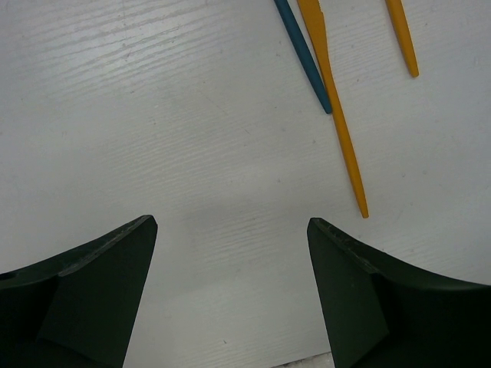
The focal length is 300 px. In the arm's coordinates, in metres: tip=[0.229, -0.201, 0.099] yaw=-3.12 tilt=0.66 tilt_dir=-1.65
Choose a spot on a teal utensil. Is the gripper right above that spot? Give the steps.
Teal utensil: pixel (304, 55)
Going straight down, the gripper lands at: (227, 186)
Error right in the picture ≈ 0.054 m
Error up in the picture ≈ 0.094 m
Picture right, in the arm's axes = (cos(yaw), sin(yaw)) = (cos(-3.12), sin(-3.12)) = (-1.000, -0.022)
Picture up, in the arm's axes = (-sin(yaw), cos(yaw)) = (0.022, -1.000)
Move = error right × picture right + error up × picture up = 0.054 × (-1.000, -0.022) + 0.094 × (0.022, -1.000) = (-0.052, -0.095) m
New position = tip + move = (0.229, -0.201) + (-0.052, -0.095) = (0.177, -0.296) m
Distance to move = √((-0.052)² + (-0.095)²) = 0.108 m
Lined up (within 0.02 m)? 0.108 ≥ 0.02, so no
